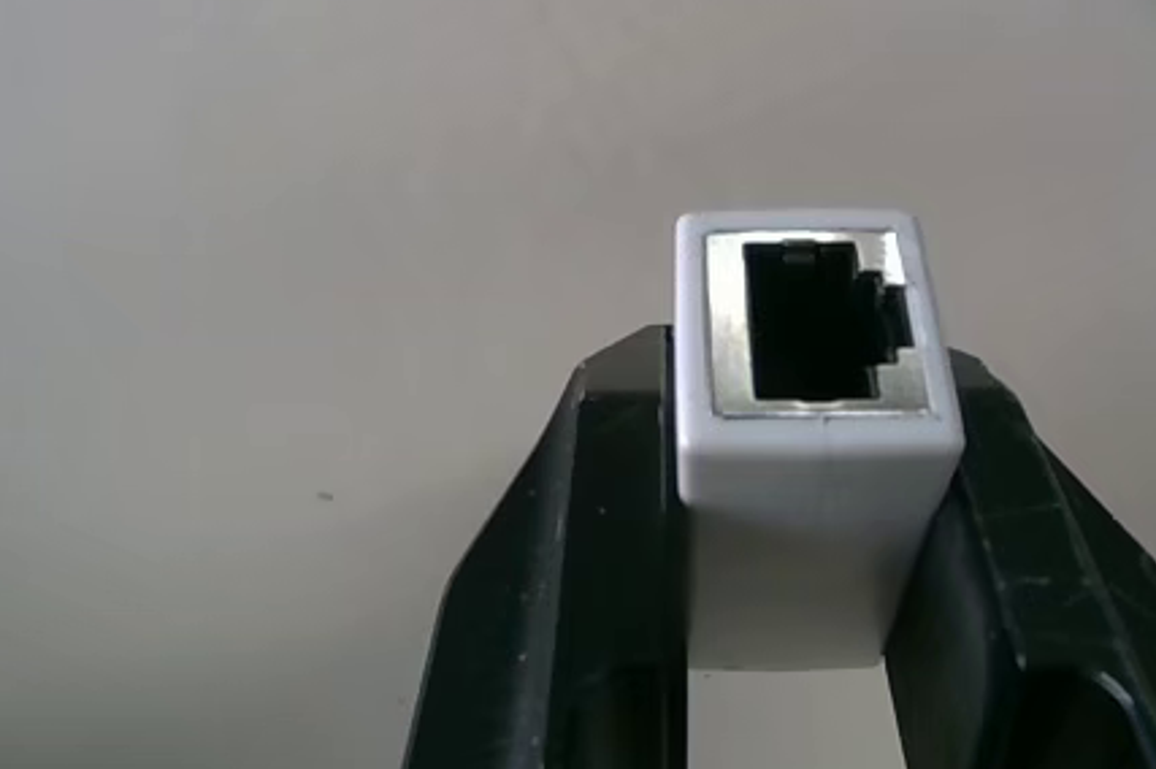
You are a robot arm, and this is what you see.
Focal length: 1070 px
How much length does the white coupler have?
1. 1.8 centimeters
2. 3.5 centimeters
=> 2
Edge to edge, how wide is the white coupler?
=> 1.8 centimeters.
In this picture, how far from the camera is the white coupler?
1. 6.8 centimeters
2. 4.5 centimeters
=> 1
